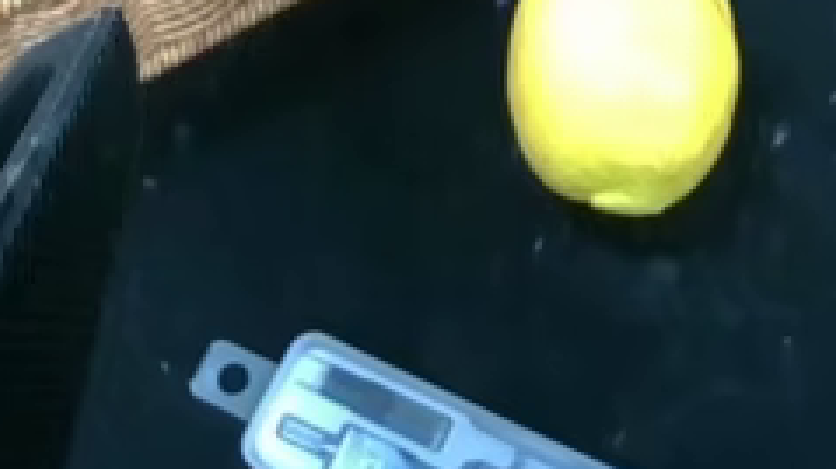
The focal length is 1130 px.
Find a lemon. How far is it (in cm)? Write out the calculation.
Pixel: (620, 33)
Opposite edges: (508, 64), (736, 64)
Span in the image = 736 − 508 = 228 px
Real span ≈ 5.7 cm
Depth = focal length × real span / span in the image = 1130 × 5.7 / 228 = 28.2 cm
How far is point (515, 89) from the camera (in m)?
0.290
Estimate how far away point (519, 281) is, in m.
0.305
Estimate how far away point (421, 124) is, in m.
0.325
